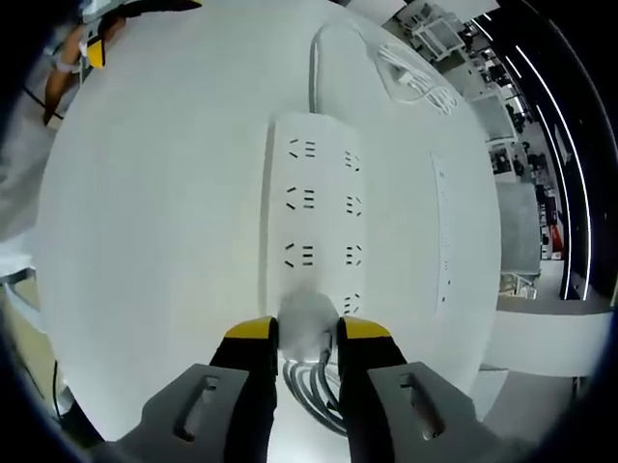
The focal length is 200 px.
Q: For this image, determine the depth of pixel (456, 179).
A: 33.4 centimeters or so.
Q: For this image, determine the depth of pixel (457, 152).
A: 35.8 centimeters or so.
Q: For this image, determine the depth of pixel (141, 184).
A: 12.6 centimeters or so.
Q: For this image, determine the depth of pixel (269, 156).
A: 17.4 centimeters or so.
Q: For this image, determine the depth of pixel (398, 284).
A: 23.3 centimeters or so.
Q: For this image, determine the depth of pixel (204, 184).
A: 15.0 centimeters or so.
